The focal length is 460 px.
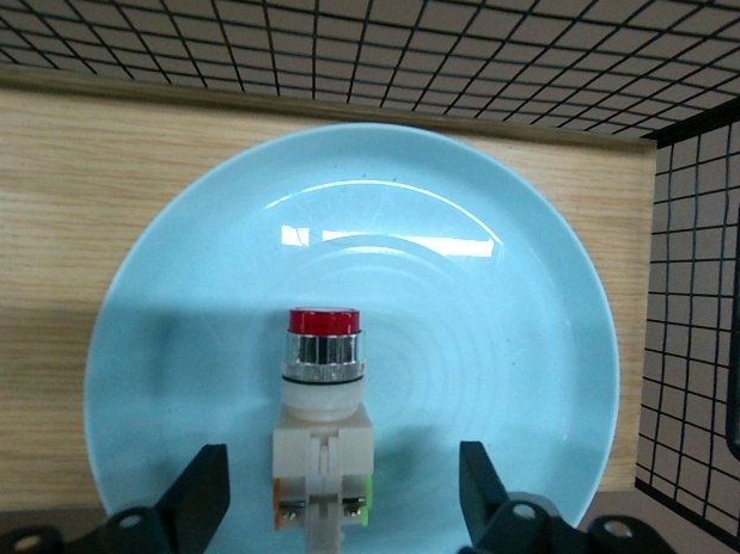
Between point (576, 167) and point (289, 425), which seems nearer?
point (289, 425)

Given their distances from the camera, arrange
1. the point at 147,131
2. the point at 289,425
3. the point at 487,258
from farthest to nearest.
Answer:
the point at 487,258, the point at 147,131, the point at 289,425

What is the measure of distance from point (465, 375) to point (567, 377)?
0.044 metres

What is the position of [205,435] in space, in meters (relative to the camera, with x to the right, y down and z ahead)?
(-0.060, 0.058, 0.168)

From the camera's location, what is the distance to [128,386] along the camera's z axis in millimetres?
154

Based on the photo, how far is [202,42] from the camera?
166 millimetres

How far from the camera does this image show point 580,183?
0.661ft

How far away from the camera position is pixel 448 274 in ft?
0.601

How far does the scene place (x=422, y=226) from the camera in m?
0.180

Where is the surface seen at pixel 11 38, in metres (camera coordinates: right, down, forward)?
(-0.123, -0.082, 0.161)

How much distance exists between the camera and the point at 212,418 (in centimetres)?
16.8

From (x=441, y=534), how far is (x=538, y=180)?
15.3 centimetres

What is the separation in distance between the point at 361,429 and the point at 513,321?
8.0 cm

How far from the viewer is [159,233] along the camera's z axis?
0.489 ft

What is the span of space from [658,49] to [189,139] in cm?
19.7

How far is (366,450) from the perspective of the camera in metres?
0.149

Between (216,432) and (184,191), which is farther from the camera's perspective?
(216,432)
